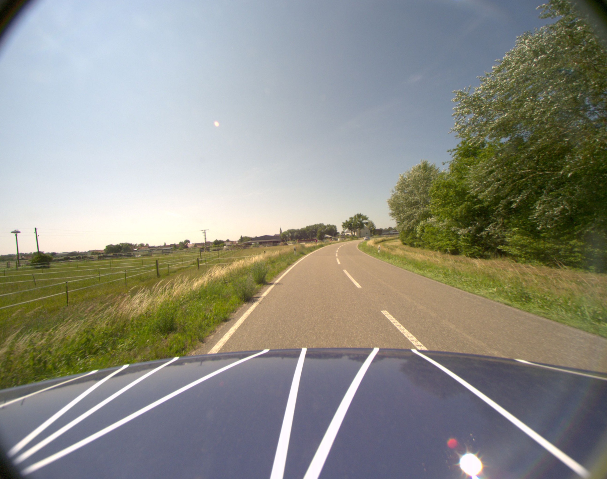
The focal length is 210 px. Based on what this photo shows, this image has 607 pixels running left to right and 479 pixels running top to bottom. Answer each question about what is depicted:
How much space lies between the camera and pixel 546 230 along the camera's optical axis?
11.6m

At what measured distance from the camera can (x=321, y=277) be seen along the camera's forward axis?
30.1 ft

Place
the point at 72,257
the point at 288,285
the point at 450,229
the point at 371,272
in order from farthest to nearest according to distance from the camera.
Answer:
the point at 72,257 → the point at 450,229 → the point at 371,272 → the point at 288,285

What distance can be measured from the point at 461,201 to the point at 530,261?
6910mm

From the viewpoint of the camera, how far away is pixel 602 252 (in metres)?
10.2

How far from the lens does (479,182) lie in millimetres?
14798

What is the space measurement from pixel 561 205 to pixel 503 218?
20.7 feet

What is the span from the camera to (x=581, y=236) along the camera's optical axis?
37.2ft

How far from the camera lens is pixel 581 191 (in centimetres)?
1000

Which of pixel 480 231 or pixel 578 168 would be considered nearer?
pixel 578 168

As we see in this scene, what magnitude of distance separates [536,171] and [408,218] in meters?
22.2

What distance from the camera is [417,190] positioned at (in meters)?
30.9

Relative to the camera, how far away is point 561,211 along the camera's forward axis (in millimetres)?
10117

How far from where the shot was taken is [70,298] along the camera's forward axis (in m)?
13.0

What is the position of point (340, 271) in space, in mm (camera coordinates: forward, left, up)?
(10630, -1770, -1490)

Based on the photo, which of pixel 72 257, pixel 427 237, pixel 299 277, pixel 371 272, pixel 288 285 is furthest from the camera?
pixel 72 257

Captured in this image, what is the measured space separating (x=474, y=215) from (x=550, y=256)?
8.25 m

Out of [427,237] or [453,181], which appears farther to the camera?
[427,237]

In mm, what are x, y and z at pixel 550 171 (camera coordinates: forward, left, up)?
(12555, -14477, 4163)

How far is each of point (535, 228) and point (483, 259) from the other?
540 centimetres

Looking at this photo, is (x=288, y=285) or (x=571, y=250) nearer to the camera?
(x=288, y=285)

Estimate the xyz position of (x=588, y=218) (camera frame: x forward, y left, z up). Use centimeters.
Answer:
(1030, -1369, 111)

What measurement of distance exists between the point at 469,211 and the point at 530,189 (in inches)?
207
